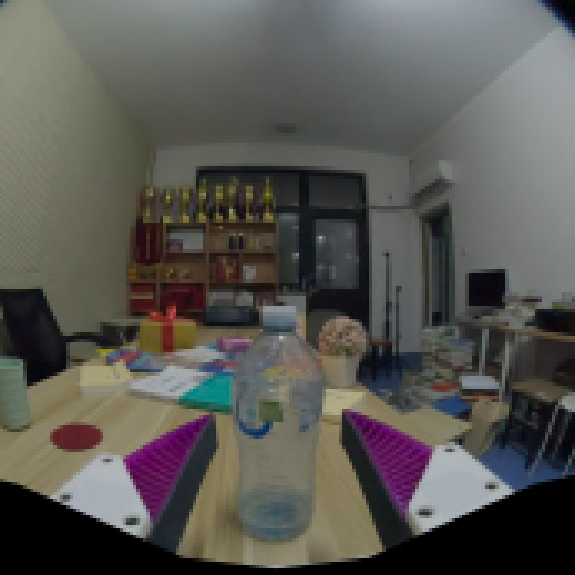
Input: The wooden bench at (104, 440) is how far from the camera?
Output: 33.2 cm.
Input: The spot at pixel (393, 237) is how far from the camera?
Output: 401.7 cm.
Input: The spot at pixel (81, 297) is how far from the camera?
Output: 224.6 cm.
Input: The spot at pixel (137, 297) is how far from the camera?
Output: 332.1 cm.
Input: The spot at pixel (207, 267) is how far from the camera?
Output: 334.9 cm.
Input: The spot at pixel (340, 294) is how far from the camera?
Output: 395.6 cm.
